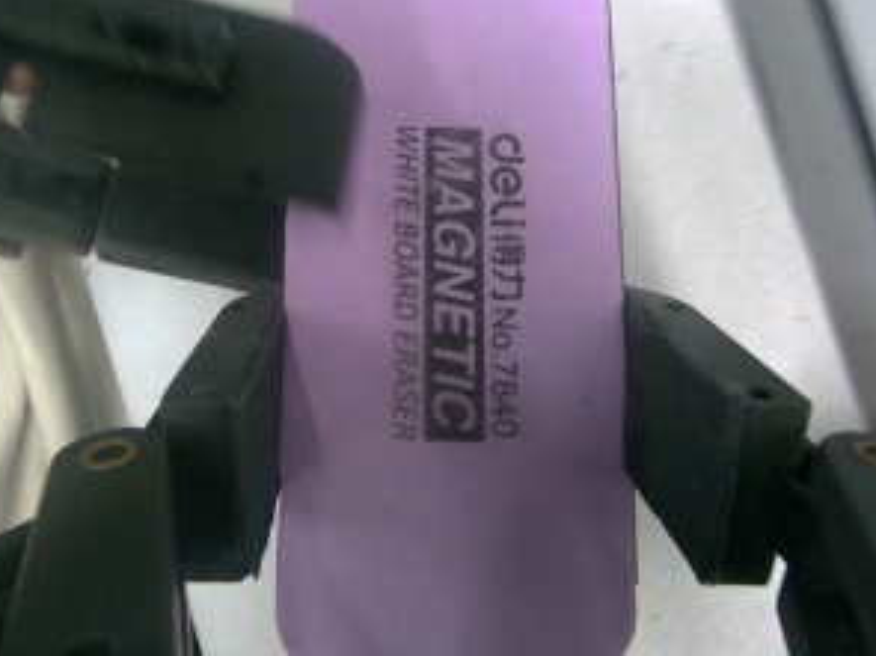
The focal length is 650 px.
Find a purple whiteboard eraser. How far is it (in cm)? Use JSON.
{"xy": [458, 550], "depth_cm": 8.7}
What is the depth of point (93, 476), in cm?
6.3
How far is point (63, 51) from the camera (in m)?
0.080
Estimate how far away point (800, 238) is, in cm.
13.4
